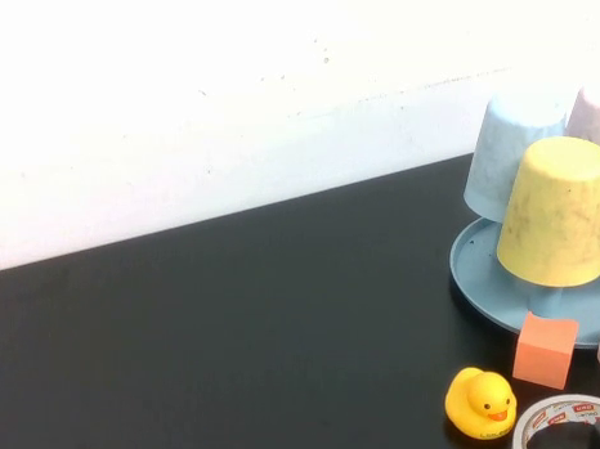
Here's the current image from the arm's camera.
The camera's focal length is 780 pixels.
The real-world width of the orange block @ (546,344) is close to 3.7 cm.
